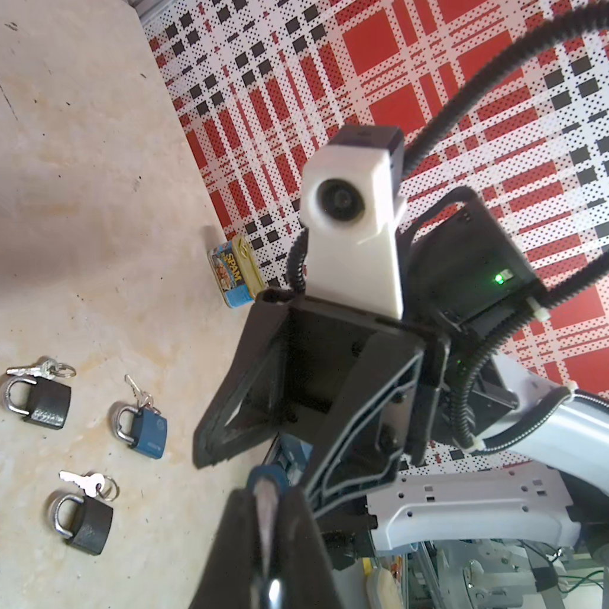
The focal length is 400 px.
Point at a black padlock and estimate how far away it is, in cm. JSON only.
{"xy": [86, 533], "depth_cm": 29.8}
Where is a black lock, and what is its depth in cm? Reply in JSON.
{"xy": [50, 395], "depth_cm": 30.7}
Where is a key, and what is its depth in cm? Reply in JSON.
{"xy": [97, 486], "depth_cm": 32.8}
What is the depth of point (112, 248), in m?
0.438
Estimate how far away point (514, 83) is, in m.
0.592
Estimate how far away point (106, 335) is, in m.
0.392
